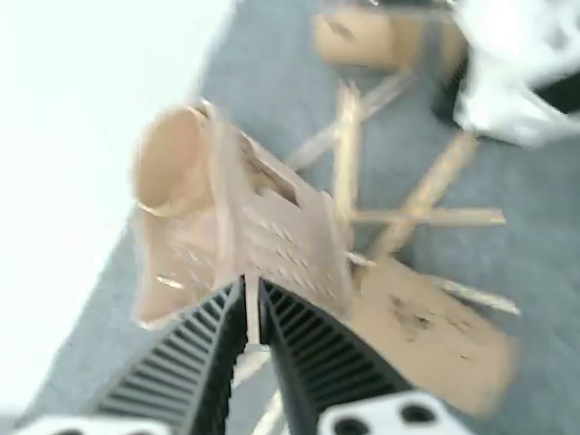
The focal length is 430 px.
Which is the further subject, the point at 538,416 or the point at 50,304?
the point at 50,304

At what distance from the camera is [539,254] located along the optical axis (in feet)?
1.04

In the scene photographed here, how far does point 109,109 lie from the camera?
1.630ft

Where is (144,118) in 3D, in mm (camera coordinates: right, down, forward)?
(-178, -121, 529)

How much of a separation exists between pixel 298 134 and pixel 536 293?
0.28m

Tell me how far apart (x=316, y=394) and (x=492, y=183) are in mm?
318

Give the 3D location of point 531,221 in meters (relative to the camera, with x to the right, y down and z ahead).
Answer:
(0.182, 0.003, 0.327)

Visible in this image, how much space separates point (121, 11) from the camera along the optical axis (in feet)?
1.52

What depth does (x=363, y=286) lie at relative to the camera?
0.35 metres

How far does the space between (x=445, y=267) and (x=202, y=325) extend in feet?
0.92

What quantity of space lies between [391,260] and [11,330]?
1.521 feet

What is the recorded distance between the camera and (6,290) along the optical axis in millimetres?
502

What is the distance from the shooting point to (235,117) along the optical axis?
561mm

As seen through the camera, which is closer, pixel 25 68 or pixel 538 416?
pixel 538 416

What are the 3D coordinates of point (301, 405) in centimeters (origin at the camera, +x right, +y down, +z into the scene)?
(0.2, 3.6, 8.3)

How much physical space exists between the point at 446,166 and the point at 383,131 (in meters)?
0.08

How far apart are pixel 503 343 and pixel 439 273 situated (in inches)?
2.71

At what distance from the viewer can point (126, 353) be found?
513 millimetres

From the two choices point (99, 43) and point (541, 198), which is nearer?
point (541, 198)

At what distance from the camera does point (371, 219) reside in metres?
0.40

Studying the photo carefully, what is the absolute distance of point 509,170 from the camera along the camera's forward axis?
0.35m
